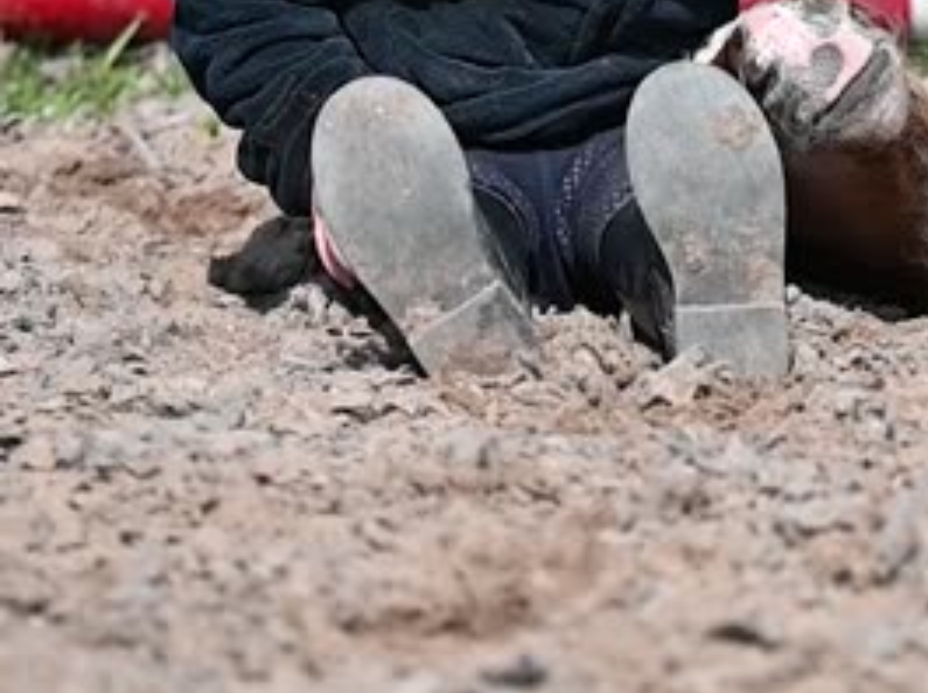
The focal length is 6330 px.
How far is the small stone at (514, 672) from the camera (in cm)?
503.9
